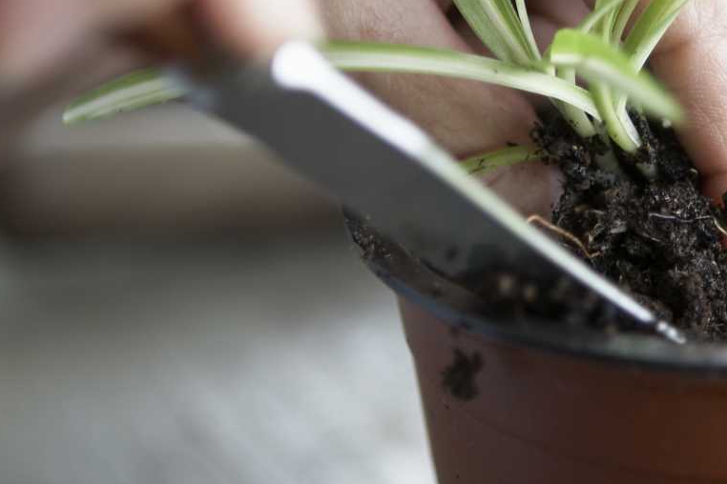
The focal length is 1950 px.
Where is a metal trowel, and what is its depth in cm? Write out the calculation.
Pixel: (391, 172)
Opposite edges: (184, 68), (680, 340)
Size in pixels = √((680 − 184)² + (340 − 68)²) = 566 px
Physical size ≈ 8.0 cm
Depth = focal length × physical size ÷ size in pixels = 1950 × 8.0 ÷ 566 = 27.6 cm
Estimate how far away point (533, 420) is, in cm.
32.1
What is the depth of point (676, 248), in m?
0.33
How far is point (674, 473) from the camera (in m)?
0.31
